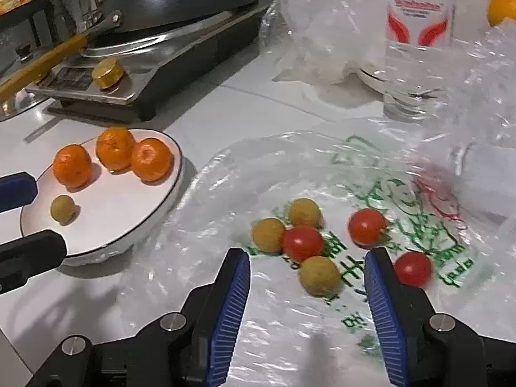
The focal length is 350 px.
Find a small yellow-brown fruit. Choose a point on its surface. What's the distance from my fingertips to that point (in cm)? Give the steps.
Where the fingertips would meet: pixel (309, 259), depth ≈ 12.9 cm
Small yellow-brown fruit: pixel (266, 230), depth ≈ 24.1 cm
Forward = object depth − fingertip depth = 24.1 − 12.9 = 11.2 cm
Right of the fingertips ≈ -3.0 cm
Down from the fingertips ≈ 1.0 cm
Distance = √(forward² + right² + down²) = √(11.2² + (-3.0)² + 1.0²) = 11.6 cm
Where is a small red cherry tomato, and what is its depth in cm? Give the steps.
Position in the image: (304, 243)
Edge pixels: (283, 250), (320, 235)
Span in the image = √((320 − 283)² + (250 − 235)²) = 40 px
Real span ≈ 2.8 cm
Depth = focal length × real span ÷ span in the image = 350 × 2.8 ÷ 40 = 24.5 cm
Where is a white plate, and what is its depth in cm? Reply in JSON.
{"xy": [119, 207], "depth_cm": 28.5}
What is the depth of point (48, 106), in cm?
51.5
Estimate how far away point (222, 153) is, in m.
0.245
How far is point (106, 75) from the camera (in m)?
0.341
